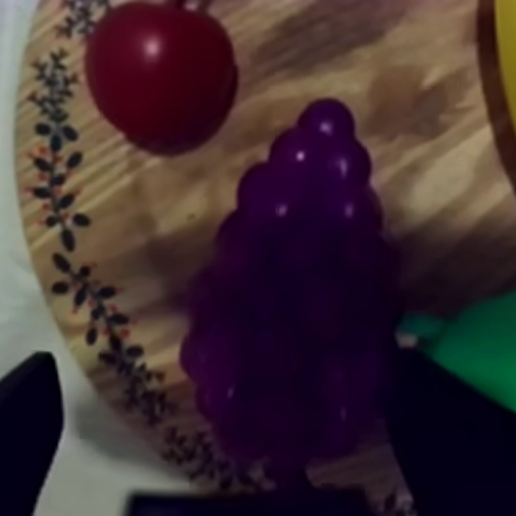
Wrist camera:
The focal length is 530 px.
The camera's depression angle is 75 degrees.
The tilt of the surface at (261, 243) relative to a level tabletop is 26 degrees.
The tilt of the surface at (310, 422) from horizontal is 19 degrees.
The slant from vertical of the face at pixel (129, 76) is 75 degrees.
